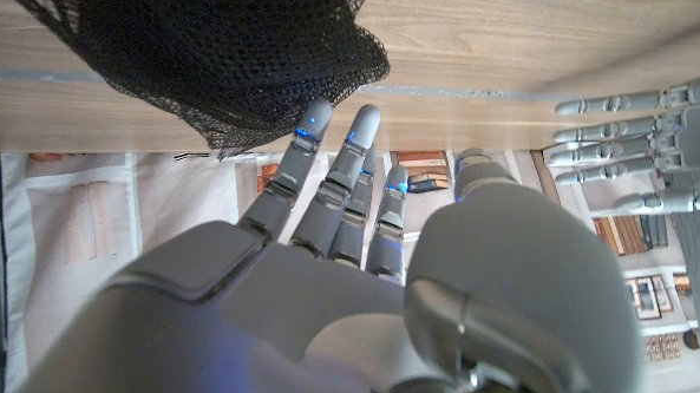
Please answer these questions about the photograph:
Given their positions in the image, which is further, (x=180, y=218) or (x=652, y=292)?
(x=652, y=292)

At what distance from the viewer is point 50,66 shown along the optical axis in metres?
0.261

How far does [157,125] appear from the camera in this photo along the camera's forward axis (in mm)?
406

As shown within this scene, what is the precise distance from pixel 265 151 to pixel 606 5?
0.527 metres

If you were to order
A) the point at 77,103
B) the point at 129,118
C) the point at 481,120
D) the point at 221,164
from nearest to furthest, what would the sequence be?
1. the point at 77,103
2. the point at 129,118
3. the point at 481,120
4. the point at 221,164

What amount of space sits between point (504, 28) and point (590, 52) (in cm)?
13.9

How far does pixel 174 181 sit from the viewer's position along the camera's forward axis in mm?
530

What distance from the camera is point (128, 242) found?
0.508 meters

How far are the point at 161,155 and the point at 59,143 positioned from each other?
0.437 feet

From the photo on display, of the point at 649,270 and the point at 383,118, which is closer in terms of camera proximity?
the point at 383,118

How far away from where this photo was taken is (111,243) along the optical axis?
0.503 meters

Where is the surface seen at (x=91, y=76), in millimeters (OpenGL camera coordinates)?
(-264, 114, -276)

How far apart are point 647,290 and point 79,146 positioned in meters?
1.315

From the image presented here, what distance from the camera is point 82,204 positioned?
1.637 ft

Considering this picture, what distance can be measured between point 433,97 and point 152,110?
385 mm

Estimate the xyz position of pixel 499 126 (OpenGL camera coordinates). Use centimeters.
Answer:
(30.3, 13.0, -52.3)

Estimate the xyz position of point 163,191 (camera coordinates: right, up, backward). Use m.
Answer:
(-0.366, 0.008, -0.526)

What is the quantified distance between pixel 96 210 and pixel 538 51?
73.8 centimetres

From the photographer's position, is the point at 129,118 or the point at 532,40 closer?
the point at 532,40

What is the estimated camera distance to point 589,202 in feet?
2.314

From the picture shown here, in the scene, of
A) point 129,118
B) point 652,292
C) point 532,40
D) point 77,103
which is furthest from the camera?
point 652,292

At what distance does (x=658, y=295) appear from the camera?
0.683m

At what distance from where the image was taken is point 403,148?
1.984 ft
